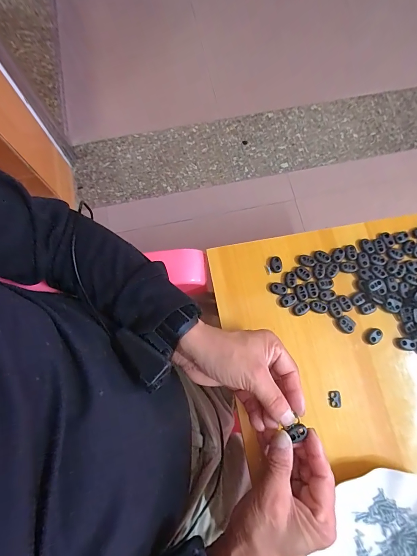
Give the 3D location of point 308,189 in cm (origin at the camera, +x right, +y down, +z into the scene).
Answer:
(32.9, -29.3, 99.1)

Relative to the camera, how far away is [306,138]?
3.416ft

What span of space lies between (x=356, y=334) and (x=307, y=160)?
817 millimetres

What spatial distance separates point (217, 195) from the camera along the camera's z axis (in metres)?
0.970

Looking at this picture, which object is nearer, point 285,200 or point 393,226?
point 393,226

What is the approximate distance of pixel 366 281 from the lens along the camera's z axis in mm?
386

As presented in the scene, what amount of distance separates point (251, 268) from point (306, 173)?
0.755m

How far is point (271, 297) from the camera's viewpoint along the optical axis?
0.383m

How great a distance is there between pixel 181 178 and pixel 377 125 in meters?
0.728

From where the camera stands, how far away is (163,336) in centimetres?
29.8

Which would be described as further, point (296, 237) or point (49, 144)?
point (49, 144)

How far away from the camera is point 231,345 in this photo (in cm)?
29.2

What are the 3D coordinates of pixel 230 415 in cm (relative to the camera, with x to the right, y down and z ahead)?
(3.1, 19.9, 43.3)

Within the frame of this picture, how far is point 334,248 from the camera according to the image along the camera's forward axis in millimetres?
401

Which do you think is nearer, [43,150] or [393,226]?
[393,226]

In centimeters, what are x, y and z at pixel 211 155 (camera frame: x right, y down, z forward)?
(0.9, -41.1, 101.1)

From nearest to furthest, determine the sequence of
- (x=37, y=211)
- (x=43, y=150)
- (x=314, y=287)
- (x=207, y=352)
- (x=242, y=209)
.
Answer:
(x=207, y=352)
(x=37, y=211)
(x=314, y=287)
(x=43, y=150)
(x=242, y=209)

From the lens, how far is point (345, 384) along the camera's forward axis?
35.9cm

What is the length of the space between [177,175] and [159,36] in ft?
1.405

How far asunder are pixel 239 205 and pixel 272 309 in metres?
0.642

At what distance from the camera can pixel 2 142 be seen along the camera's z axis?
0.571 m

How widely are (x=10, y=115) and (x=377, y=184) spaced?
104.9 cm

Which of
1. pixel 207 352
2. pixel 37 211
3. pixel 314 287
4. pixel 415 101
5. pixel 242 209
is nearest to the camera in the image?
pixel 207 352
